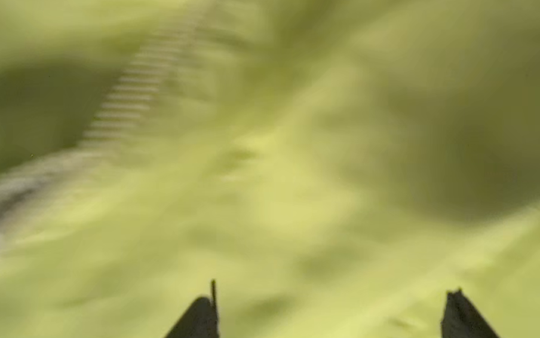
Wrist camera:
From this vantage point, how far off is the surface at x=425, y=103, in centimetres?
17.1
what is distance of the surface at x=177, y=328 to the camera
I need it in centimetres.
9.2
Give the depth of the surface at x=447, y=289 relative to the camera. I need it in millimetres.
193
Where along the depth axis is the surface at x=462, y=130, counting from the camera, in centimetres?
16.4
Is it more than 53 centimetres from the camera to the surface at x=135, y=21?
no
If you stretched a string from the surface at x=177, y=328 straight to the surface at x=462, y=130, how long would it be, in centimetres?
13.2
